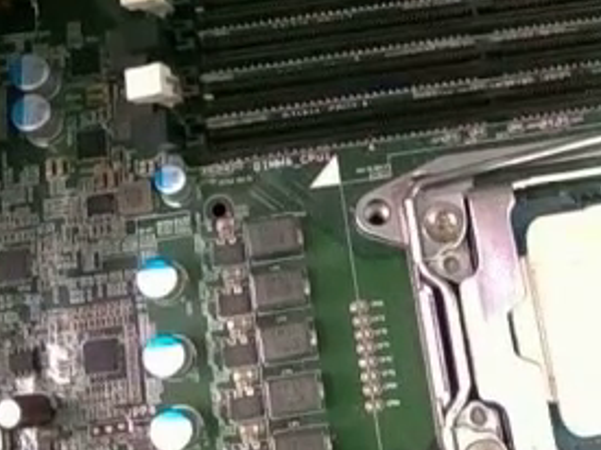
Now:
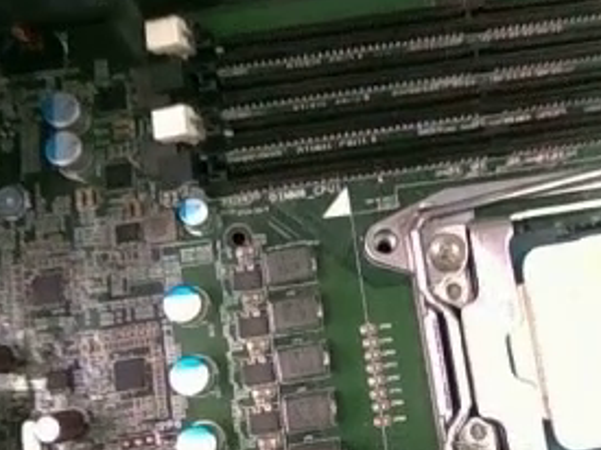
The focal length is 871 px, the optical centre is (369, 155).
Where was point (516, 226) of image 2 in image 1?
[519, 194]
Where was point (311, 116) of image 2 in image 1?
[298, 79]
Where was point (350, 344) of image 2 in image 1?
[339, 322]
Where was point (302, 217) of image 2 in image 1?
[288, 187]
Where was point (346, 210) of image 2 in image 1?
[335, 180]
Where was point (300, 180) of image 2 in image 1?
[286, 147]
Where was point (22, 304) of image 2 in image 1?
out of view
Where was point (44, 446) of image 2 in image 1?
[6, 433]
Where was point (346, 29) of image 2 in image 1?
out of view
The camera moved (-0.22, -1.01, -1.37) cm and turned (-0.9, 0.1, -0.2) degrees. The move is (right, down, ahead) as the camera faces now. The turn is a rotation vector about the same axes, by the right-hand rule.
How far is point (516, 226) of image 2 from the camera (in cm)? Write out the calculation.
Same point in image 1: (519, 194)
Lens distortion: small
Without the rotation = (519, 194) rotated by (0.9, -0.1, 0.2) degrees = (517, 181)
Parallax in y = 181 - 226 = -45 px
Pixels from centre = 181 - 155 = 26 px
Depth = (focal length * move down - pixels from centre * move ahead) / parallax = (871 * (-1.01) - 26 * (-1.37)) / (-45) = (-879.71 - (-35.62)) / (-45) = -844.09 / (-45) = 18.8 cm
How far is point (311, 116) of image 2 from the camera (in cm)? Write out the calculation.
Same point in image 1: (298, 79)
Lens distortion: small
Without the rotation = (298, 79) rotated by (0.9, -0.1, 0.2) degrees = (297, 65)
Parallax in y = 65 - 116 = -51 px
Pixels from centre = 65 - 155 = -90 px
Depth = (focal length * move down - pixels from centre * move ahead) / parallax = (871 * (-1.01) - (-90) * (-1.37)) / (-51) = (-879.71 - 123.3) / (-51) = -1003.01 / (-51) = 19.7 cm
